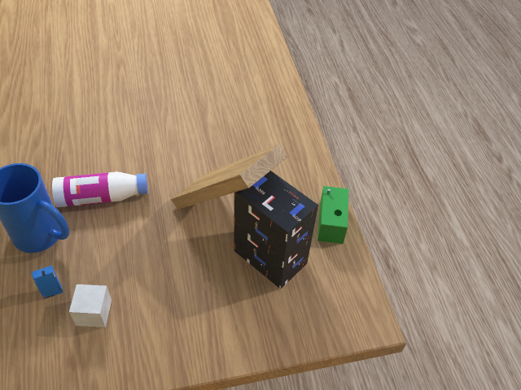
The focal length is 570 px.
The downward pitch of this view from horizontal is 52°.
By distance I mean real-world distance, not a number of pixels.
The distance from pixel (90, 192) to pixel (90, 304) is 18.0 centimeters.
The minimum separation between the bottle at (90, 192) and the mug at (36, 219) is 0.8 centimeters.
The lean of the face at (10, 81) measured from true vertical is 90°.
